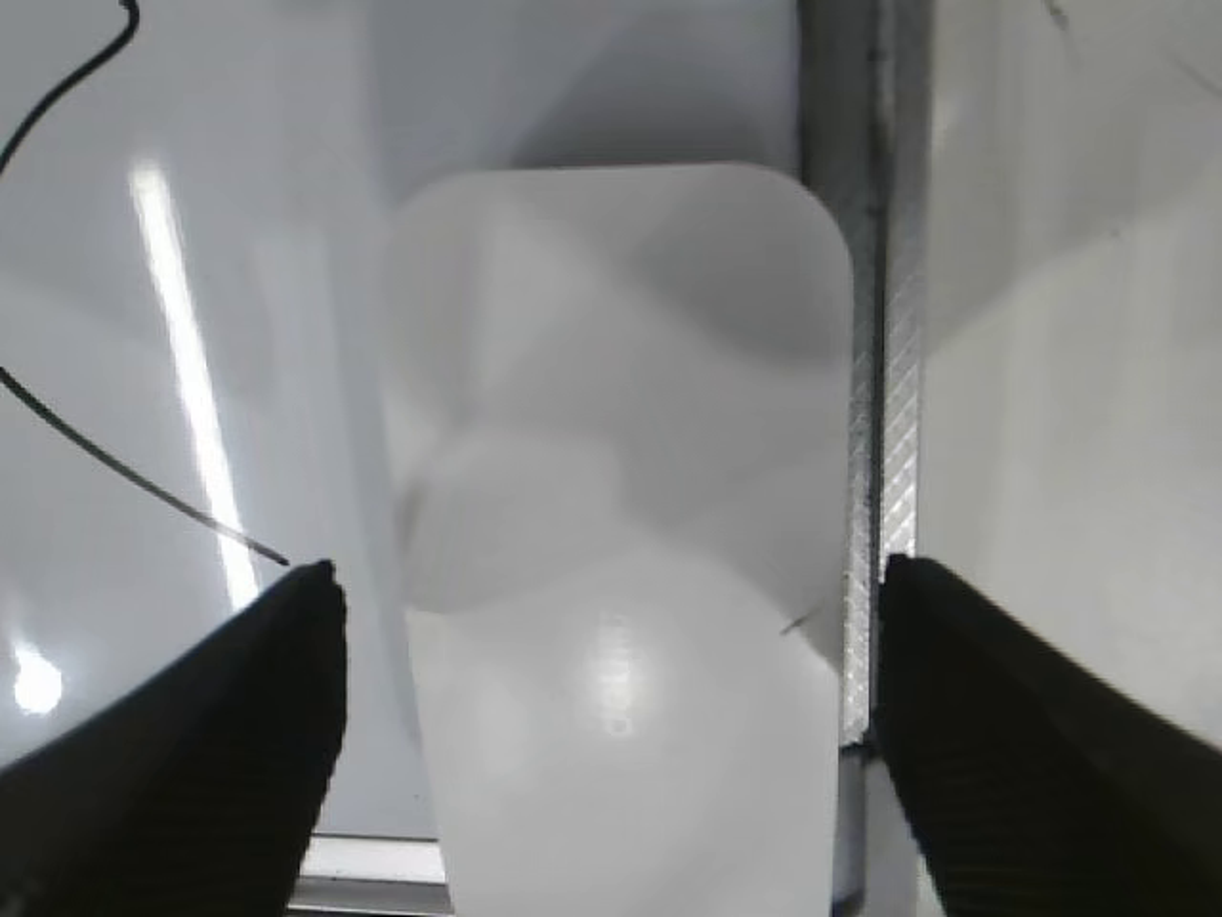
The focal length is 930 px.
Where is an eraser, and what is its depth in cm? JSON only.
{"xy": [621, 537], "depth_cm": 12.4}
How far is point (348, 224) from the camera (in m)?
0.148
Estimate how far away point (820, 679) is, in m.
0.127
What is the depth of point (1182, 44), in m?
0.131
